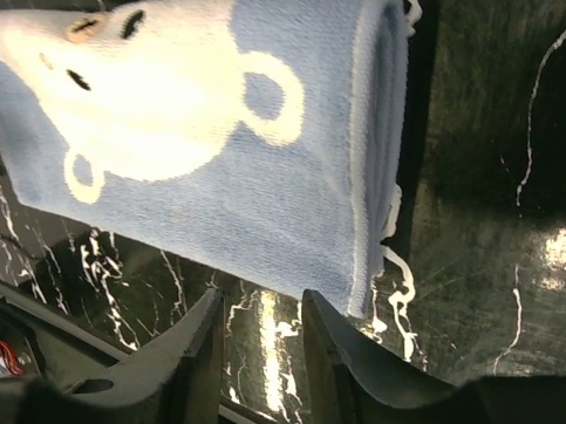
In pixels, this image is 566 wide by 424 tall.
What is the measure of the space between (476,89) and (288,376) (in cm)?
18.1

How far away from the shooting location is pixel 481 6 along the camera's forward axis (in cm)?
14.3

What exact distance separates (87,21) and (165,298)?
16.8 cm

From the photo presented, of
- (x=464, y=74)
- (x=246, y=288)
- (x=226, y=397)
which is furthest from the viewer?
(x=226, y=397)

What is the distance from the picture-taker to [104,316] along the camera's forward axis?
1.171 feet

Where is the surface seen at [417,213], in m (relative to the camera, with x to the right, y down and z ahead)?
(0.052, 0.001, 0.179)

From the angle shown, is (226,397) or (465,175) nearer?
(465,175)

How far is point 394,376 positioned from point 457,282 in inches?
4.49

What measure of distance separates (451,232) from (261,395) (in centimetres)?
16.9

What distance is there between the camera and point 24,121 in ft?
0.885

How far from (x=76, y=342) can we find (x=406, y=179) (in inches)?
14.17

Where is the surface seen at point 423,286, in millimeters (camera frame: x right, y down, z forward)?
(58, 31, 189)

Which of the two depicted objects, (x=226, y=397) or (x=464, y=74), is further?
(x=226, y=397)

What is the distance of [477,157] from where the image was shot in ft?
0.522

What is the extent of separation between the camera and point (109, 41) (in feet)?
0.644

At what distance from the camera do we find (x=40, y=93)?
24.9 cm

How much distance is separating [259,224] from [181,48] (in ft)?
0.252

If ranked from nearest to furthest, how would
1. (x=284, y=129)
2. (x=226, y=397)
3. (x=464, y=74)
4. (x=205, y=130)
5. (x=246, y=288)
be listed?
(x=464, y=74) < (x=284, y=129) < (x=205, y=130) < (x=246, y=288) < (x=226, y=397)

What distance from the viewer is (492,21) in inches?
5.63

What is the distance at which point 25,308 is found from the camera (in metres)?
0.448

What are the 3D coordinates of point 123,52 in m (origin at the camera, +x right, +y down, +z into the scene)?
(-0.067, -0.067, 0.194)

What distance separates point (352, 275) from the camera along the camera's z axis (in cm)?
17.8
